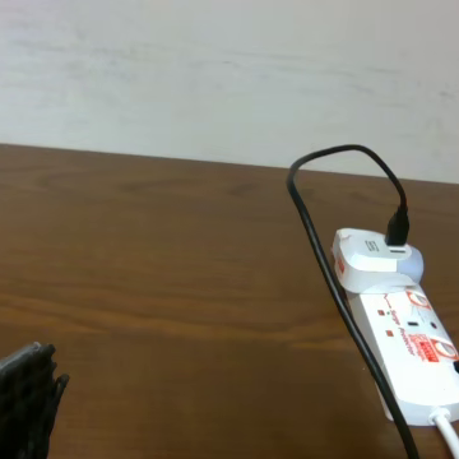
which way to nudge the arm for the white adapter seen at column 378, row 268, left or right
The white adapter seen at column 378, row 268? right.
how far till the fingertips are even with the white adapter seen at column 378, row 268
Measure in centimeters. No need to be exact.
23 cm or so.
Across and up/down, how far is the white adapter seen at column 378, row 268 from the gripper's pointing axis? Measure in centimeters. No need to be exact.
It's 11 cm right and 10 cm down in the gripper's frame.
